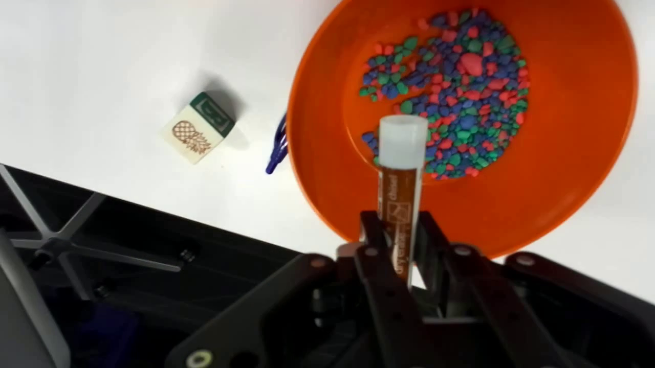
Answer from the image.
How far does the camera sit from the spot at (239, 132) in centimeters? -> 26.8 cm
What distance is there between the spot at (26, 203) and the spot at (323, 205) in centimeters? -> 114.9 cm
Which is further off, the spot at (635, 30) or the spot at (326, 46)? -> The spot at (635, 30)
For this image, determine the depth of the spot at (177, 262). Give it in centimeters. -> 121.6 cm
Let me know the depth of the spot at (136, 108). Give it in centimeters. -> 25.9 cm
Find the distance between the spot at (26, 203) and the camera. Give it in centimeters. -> 102.6 cm
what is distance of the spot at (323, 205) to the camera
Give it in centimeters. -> 22.6 cm
